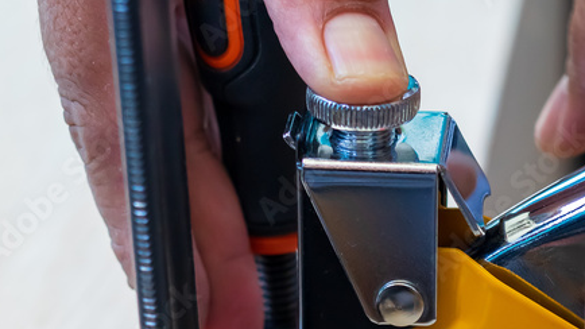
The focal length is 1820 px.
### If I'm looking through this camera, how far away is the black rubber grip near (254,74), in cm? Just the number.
38.4

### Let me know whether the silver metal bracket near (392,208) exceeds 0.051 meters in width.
Nope

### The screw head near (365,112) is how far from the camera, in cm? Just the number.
33.4

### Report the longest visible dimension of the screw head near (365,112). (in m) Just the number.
0.020

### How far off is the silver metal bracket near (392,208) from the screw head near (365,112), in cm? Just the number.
1.8

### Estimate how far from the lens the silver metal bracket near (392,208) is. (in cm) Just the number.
33.7

